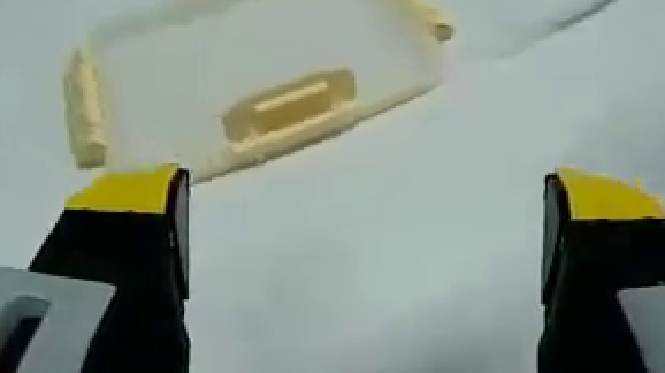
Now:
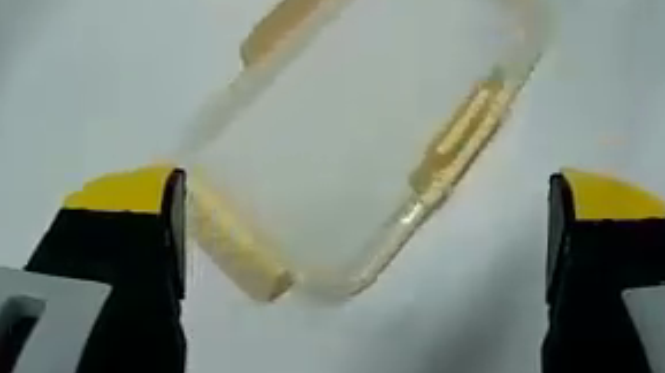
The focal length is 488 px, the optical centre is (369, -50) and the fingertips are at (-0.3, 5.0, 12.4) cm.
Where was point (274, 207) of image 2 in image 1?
[130, 106]
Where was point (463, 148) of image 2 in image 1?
[289, 125]
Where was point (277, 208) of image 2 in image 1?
[127, 111]
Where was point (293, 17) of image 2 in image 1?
out of view
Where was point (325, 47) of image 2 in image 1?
[241, 16]
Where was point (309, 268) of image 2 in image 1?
[129, 161]
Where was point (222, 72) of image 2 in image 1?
out of view
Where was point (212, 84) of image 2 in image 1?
[142, 0]
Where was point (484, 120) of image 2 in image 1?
[321, 113]
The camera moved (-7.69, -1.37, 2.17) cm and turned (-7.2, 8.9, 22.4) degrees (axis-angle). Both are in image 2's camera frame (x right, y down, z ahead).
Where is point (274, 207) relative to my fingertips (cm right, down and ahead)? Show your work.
Match in image 1: (130, 106)
Lens distortion: too large to triangulate
Depth by eye ≈ 18.8 cm
Right of the camera ≈ -4.1 cm
Down from the camera ≈ 11.1 cm
From the fingertips = (right, down, depth) - fingertips = (-4.1, 11.1, 18.8) - (-0.3, 5.0, 12.4) = (-3.8, 6.1, 6.4) cm
Would the fingertips close on that exact spot? no
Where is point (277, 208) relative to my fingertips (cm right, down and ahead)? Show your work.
Match in image 1: (127, 111)
Lens distortion: too large to triangulate
Depth by eye ≈ 18.8 cm
Right of the camera ≈ -4.0 cm
Down from the camera ≈ 11.2 cm
From the fingertips = (right, down, depth) - fingertips = (-4.0, 11.2, 18.8) - (-0.3, 5.0, 12.4) = (-3.7, 6.2, 6.4) cm
Would the fingertips close on that exact spot? no
